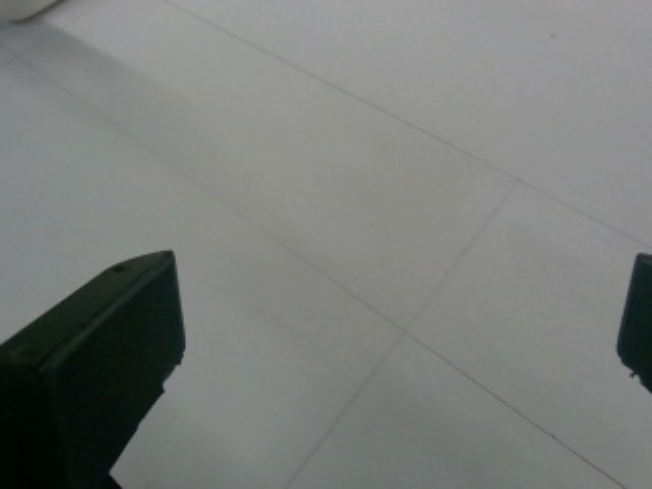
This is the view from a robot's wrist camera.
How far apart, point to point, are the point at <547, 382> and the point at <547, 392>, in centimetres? Around 0.4 cm, point to point.
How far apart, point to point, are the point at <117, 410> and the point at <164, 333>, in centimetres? Around 1.7 cm, point to point.
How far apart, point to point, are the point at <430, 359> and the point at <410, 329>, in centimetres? Around 1.5 cm, point to point.
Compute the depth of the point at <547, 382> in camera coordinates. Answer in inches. The depth is 6.3 in.
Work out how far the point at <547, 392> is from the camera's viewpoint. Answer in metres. I'd estimate 0.158 m.
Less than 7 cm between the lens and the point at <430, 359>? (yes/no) no
